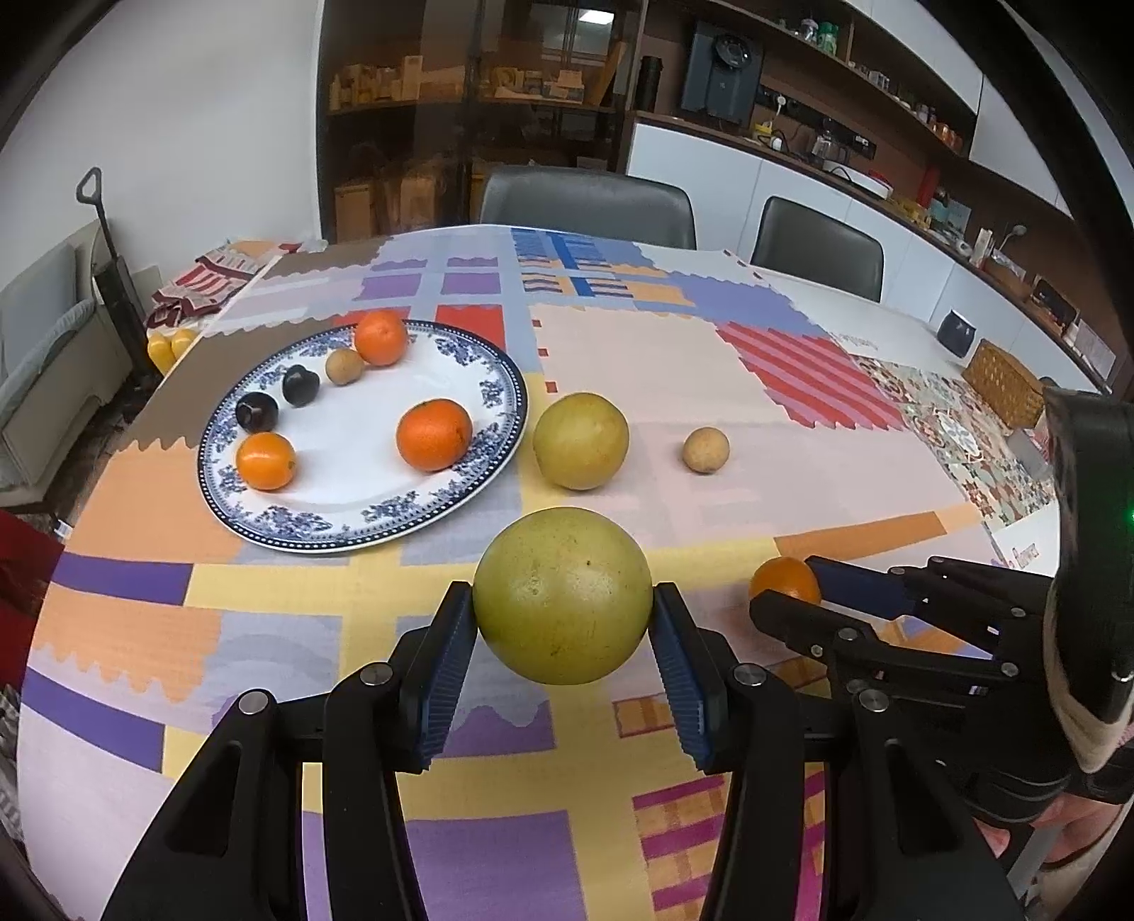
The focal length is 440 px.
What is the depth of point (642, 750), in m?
0.15
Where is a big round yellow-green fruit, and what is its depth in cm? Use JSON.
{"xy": [563, 595], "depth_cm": 9.1}
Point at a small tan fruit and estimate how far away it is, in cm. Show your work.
Pixel: (705, 450)
Opposite edges: (687, 469), (723, 433)
Size in the image = sqrt((723 - 687)^2 + (469 - 433)^2) = 51 px
Actual size ≈ 3.0 cm
Depth = focal length * actual size / size in the image = 440 * 3.0 / 51 = 25.9 cm
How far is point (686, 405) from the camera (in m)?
0.30
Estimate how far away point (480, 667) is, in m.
0.16
